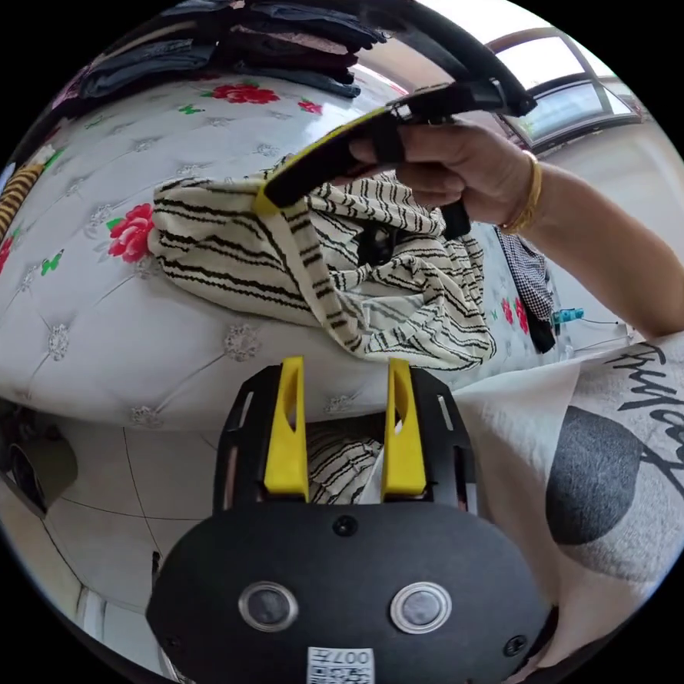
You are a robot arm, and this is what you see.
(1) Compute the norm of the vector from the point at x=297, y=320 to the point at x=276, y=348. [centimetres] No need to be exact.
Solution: ~3 centimetres
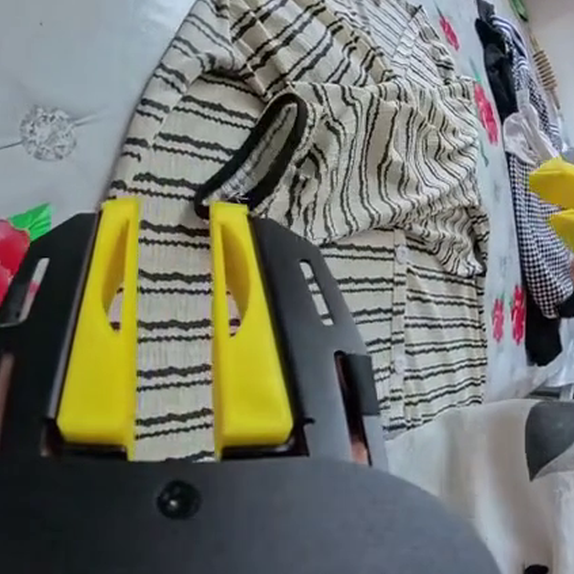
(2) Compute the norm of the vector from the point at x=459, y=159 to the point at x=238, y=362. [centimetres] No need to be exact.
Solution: ~47 centimetres
